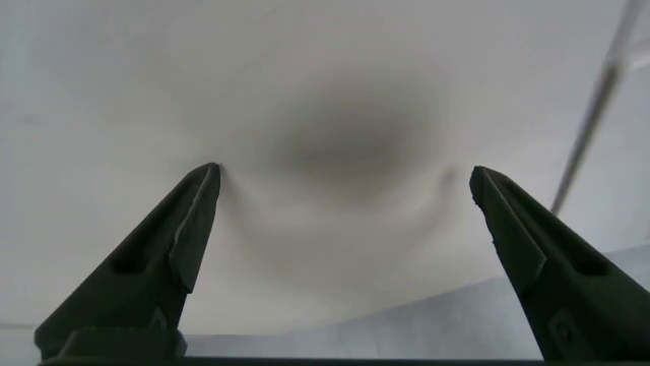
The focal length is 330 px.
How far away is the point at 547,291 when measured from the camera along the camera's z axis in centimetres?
8.5

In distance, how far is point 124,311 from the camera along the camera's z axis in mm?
68

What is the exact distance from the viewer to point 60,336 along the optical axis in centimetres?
6.2

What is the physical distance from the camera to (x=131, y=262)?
0.08 m

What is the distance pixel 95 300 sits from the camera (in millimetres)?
69

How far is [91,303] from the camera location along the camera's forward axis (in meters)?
0.07

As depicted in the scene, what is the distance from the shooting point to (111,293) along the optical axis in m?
0.07

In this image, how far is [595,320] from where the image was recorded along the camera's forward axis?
69 mm

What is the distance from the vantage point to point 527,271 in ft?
0.30
